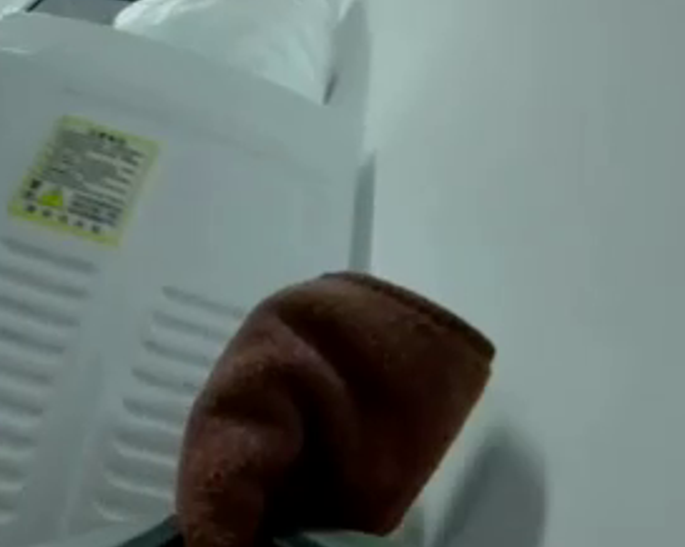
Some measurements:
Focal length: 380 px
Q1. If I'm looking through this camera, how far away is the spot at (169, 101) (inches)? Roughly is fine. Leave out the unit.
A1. 8

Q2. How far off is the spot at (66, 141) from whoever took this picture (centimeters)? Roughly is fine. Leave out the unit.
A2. 15

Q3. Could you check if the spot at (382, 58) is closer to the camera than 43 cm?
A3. yes

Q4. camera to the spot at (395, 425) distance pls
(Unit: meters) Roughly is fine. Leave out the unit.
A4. 0.09

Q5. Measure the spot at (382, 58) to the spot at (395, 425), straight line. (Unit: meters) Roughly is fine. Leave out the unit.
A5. 0.32

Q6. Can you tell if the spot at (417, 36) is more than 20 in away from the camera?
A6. no

